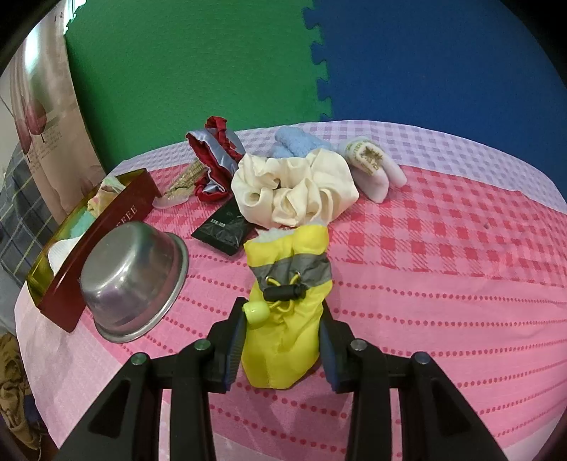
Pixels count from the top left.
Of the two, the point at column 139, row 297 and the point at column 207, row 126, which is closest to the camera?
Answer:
The point at column 139, row 297.
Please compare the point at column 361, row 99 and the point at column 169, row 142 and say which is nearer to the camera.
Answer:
The point at column 361, row 99.
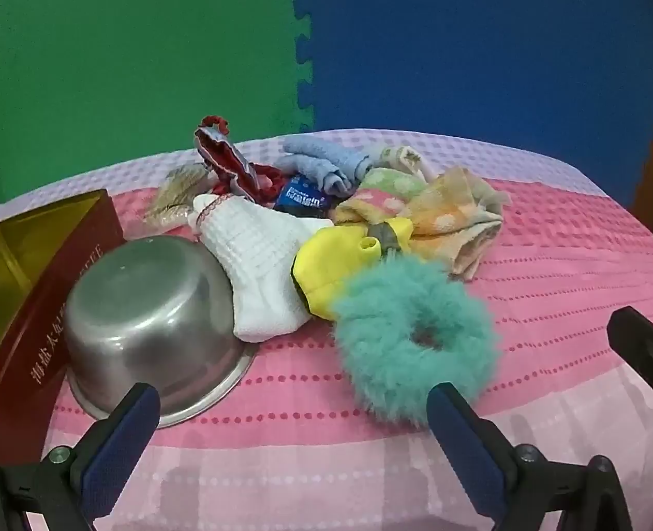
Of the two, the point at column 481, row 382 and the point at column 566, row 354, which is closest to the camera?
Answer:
The point at column 481, row 382.
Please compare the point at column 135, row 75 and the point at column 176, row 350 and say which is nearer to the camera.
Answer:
The point at column 176, row 350.
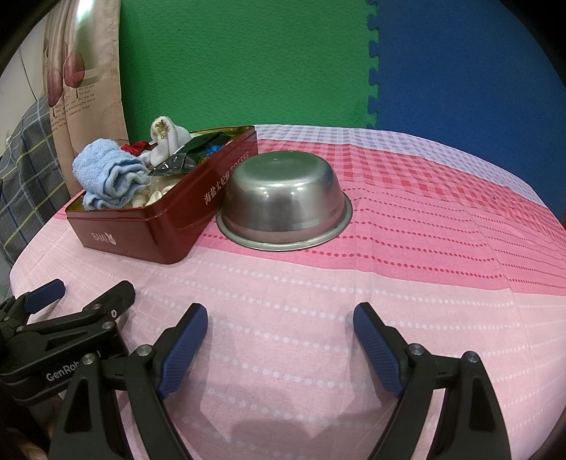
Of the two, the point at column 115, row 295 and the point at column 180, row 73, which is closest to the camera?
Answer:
The point at column 115, row 295.
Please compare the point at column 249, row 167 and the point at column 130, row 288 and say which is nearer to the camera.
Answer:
The point at column 130, row 288.
